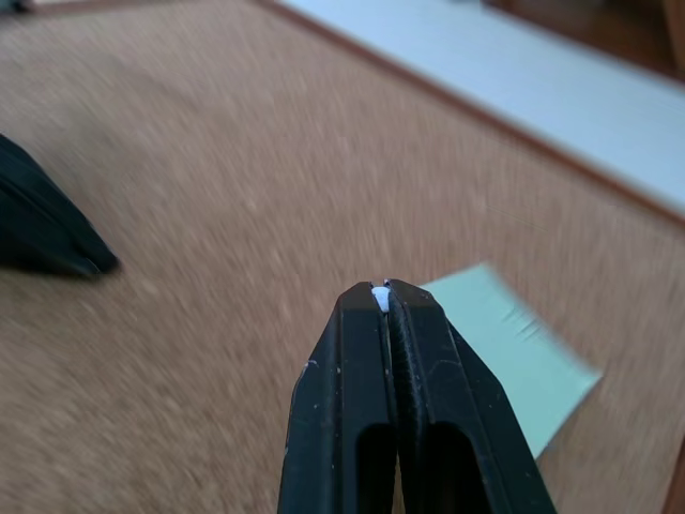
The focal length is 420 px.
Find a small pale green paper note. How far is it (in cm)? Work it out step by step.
Position in the image: (513, 354)
Edges: (470, 267), (568, 416)
Span in pixels = √((568 − 470)² + (416 − 267)²) = 178 px
True span ≈ 5.9 cm
Depth = focal length × true span / span in pixels = 420 × 5.9 / 178 = 13.9 cm
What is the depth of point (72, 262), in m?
0.13
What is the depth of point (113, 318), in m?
0.12
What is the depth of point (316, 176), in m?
0.18
